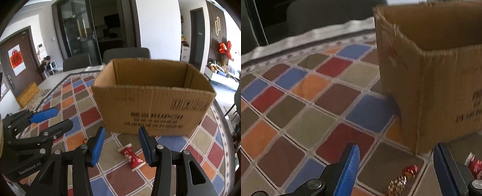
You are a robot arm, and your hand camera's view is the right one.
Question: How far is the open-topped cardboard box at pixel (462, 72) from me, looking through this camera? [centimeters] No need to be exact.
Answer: 16 centimeters

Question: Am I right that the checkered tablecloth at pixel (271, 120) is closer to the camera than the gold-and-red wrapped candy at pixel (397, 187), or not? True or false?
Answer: false

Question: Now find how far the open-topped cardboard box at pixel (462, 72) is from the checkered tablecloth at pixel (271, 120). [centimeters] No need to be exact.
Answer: 33 centimeters

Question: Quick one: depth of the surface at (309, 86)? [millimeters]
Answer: 404 millimeters

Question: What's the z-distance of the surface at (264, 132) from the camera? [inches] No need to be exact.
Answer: 13 inches

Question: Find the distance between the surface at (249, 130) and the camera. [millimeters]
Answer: 334 millimeters

